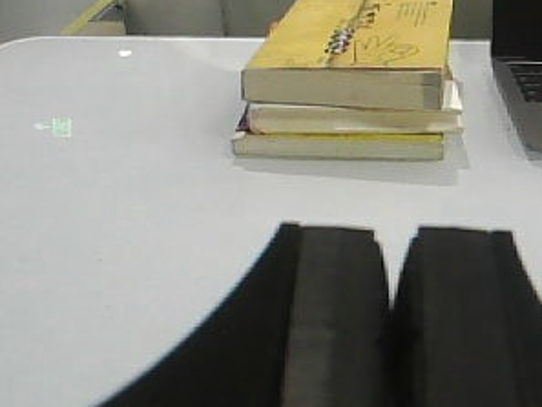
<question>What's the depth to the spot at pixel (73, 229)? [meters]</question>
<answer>0.578 meters</answer>
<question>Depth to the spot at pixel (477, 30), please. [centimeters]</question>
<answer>108.4 centimeters</answer>
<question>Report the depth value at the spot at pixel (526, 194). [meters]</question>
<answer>0.590 meters</answer>
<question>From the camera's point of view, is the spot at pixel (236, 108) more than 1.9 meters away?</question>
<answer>no</answer>
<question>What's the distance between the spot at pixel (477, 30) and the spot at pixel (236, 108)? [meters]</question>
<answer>0.457 meters</answer>
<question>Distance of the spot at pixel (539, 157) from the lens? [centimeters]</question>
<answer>63.9 centimeters</answer>
